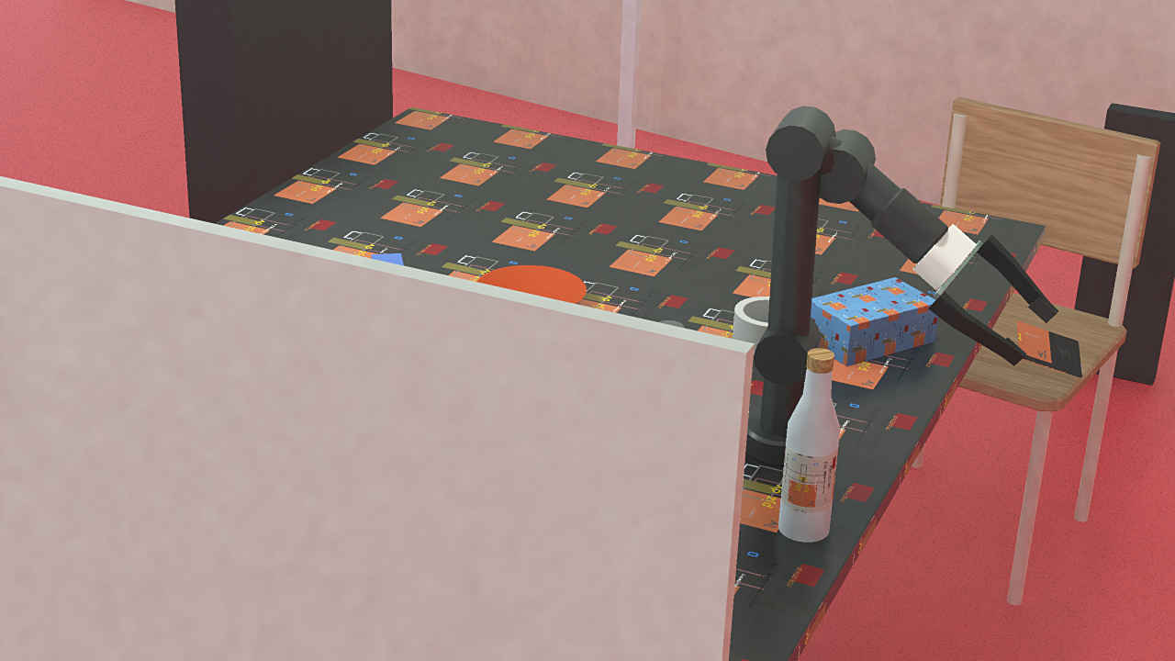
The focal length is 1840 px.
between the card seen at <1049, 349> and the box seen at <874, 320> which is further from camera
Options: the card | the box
the box
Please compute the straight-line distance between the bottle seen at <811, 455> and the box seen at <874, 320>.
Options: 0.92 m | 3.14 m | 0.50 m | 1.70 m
0.50 m
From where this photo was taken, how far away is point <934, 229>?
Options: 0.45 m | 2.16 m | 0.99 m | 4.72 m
2.16 m
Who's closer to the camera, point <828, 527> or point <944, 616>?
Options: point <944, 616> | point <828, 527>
point <828, 527>
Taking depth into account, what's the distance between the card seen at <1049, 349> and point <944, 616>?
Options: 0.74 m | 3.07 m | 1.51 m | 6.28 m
1.51 m
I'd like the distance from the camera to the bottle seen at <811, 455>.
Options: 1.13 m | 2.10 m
2.10 m
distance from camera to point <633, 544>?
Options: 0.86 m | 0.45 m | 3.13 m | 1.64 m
1.64 m
